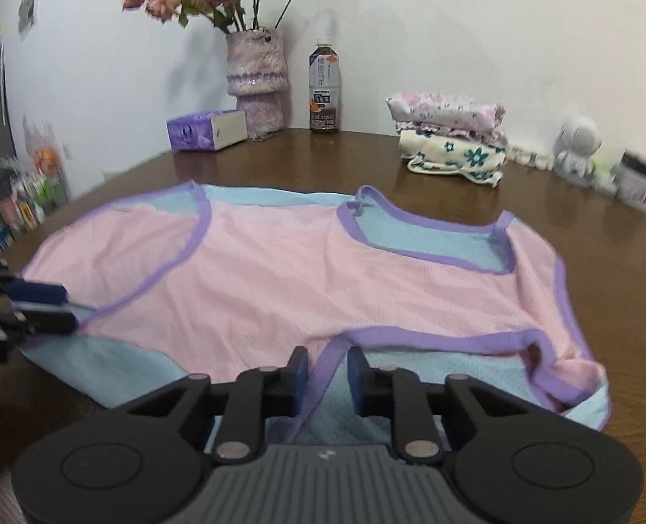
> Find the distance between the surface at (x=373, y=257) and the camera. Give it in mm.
243 millimetres
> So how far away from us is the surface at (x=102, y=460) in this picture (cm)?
4.0 centimetres
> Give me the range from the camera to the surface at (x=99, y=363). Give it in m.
0.161 metres
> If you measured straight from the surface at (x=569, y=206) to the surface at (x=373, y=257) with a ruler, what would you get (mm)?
350 millimetres
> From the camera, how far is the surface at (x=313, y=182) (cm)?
39.8 centimetres
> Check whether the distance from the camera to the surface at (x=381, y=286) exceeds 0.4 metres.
no
